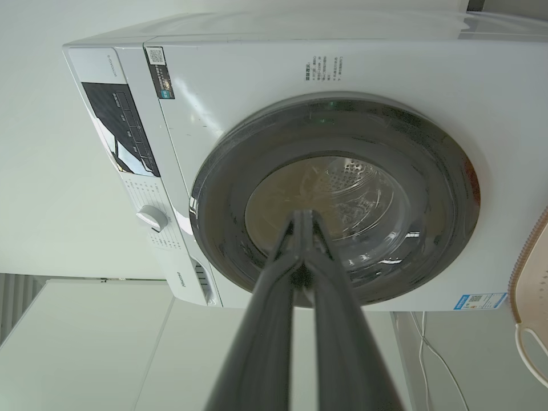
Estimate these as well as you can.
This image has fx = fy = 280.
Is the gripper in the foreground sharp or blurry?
Blurry
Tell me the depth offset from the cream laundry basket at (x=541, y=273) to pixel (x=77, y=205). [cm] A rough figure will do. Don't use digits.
ninety-five centimetres
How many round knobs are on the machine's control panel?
One
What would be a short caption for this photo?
Gripper facing a front-loading washing machine
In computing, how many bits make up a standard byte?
Eight bits
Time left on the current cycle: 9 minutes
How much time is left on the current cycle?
There are 9 minutes left on the current cycle.
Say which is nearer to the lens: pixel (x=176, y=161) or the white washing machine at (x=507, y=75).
the white washing machine at (x=507, y=75)
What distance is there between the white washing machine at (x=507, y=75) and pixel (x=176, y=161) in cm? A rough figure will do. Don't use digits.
forty-nine centimetres
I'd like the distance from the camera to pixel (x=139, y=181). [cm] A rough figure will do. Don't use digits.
fifty-two centimetres
